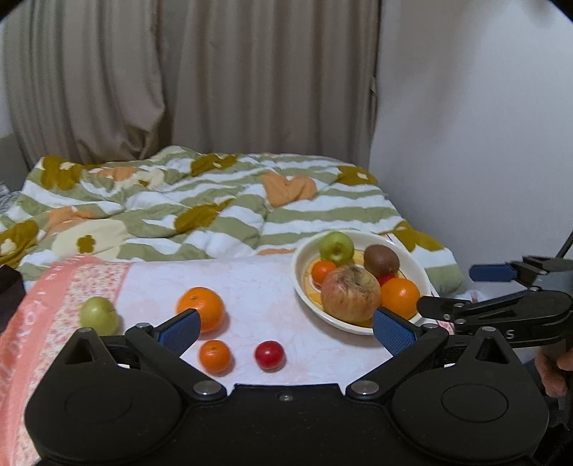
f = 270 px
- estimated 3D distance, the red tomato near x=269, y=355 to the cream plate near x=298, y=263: 14.5 cm
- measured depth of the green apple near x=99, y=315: 25.5 cm
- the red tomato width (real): 3.1 cm
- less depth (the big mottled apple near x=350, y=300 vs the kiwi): the big mottled apple
